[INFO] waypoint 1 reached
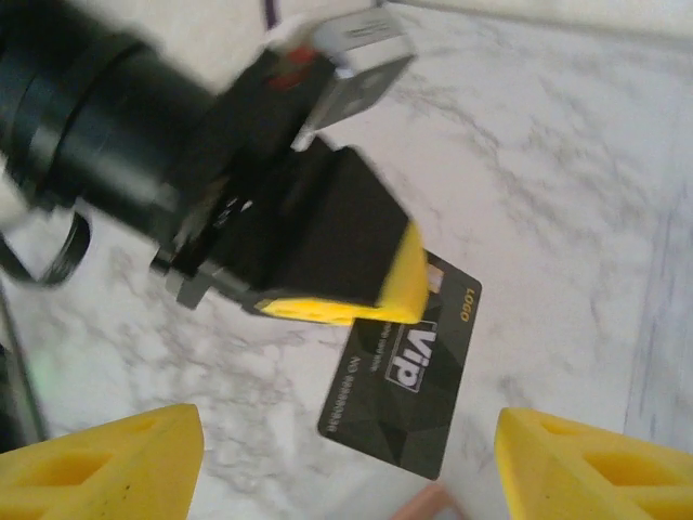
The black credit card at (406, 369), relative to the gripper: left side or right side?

Right

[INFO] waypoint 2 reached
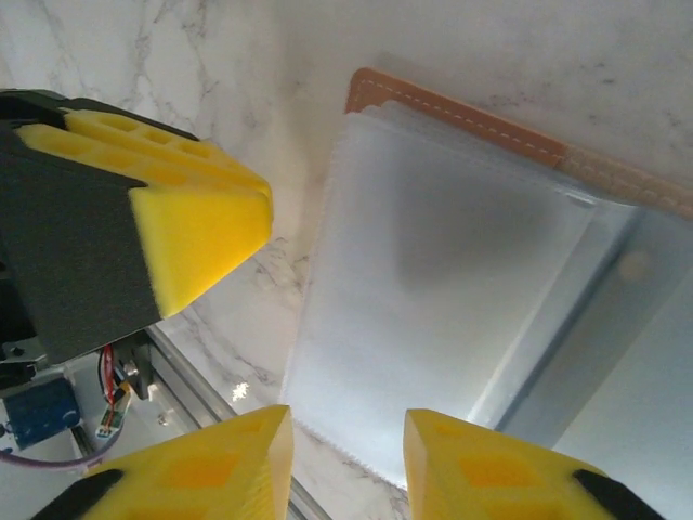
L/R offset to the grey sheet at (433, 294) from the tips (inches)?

Right: 0.8 inches

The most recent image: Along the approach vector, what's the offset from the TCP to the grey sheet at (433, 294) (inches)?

0.8 inches

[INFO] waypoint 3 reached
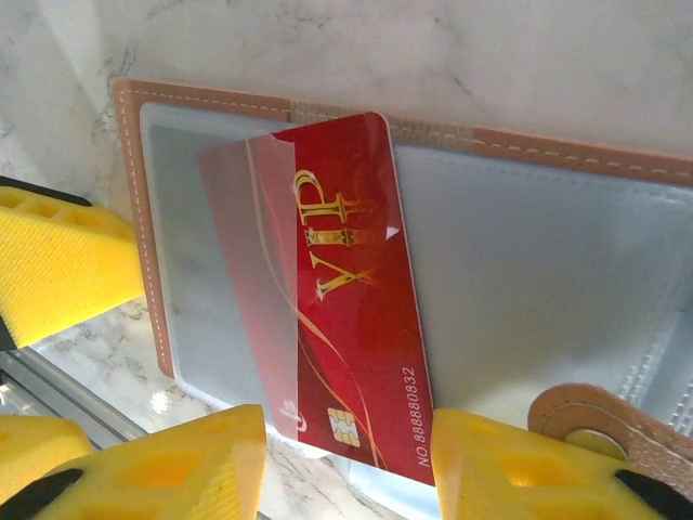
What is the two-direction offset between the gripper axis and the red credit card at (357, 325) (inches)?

Right: 0.1 inches, up: 0.8 inches

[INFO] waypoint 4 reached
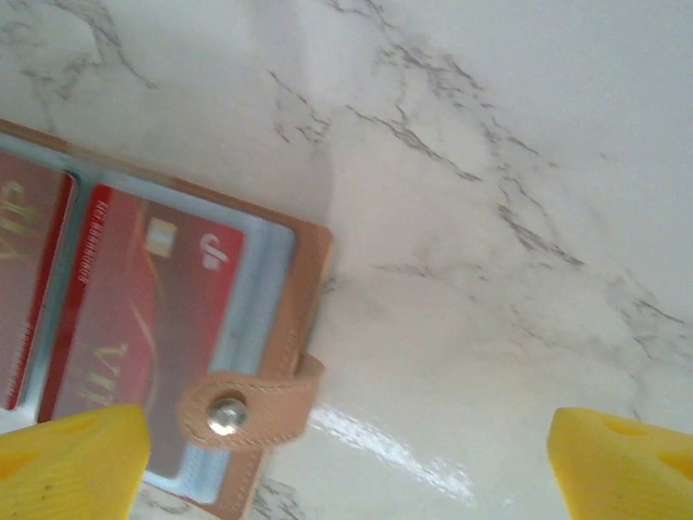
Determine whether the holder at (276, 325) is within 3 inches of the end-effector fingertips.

Yes

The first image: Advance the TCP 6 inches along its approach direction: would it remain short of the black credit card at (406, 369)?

No

